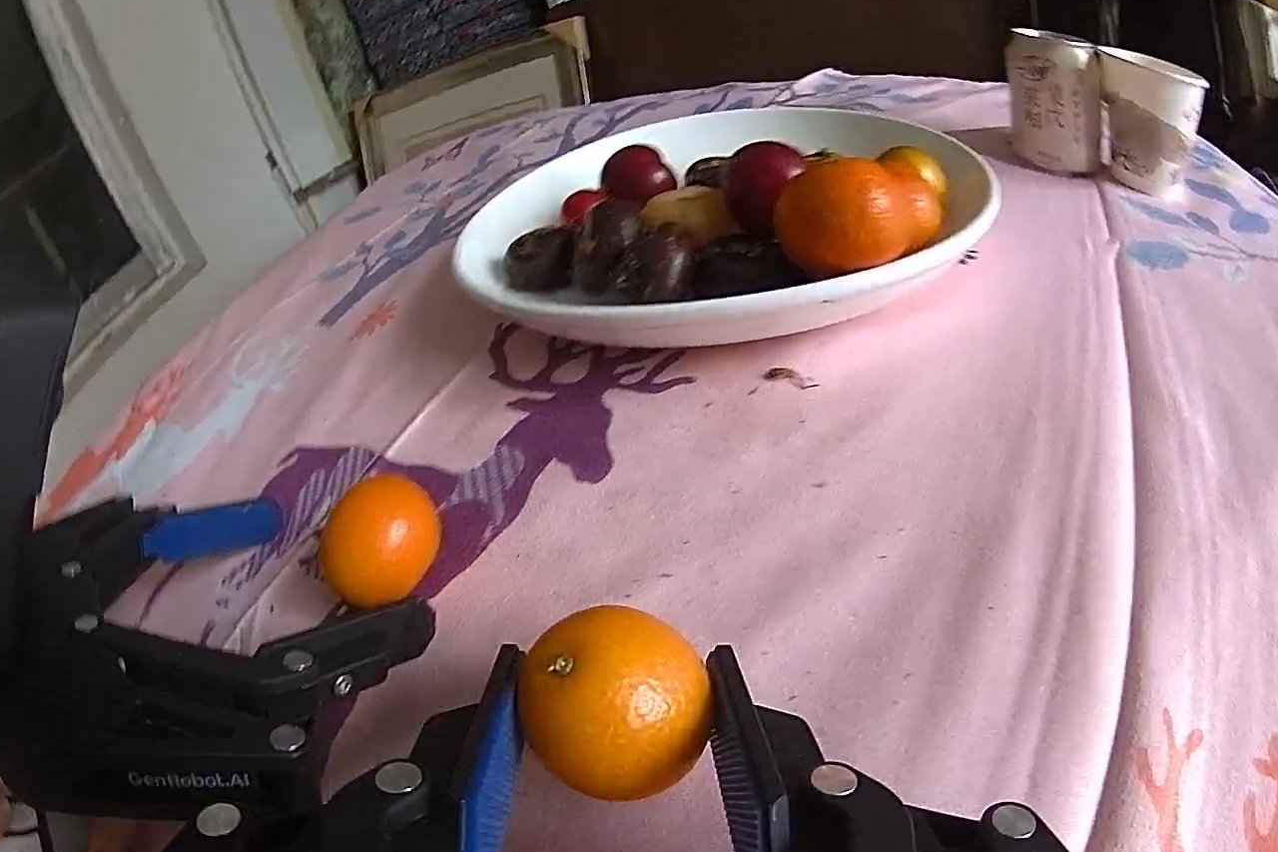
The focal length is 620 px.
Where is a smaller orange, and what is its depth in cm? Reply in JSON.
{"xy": [384, 532], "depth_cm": 16.3}
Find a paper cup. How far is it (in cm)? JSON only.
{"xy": [1055, 118], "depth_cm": 23.8}
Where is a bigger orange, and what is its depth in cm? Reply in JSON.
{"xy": [612, 694], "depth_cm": 9.7}
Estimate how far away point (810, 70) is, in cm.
87.0
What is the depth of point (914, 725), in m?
0.114
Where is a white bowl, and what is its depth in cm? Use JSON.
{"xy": [756, 316], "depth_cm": 17.5}
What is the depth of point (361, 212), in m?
0.521
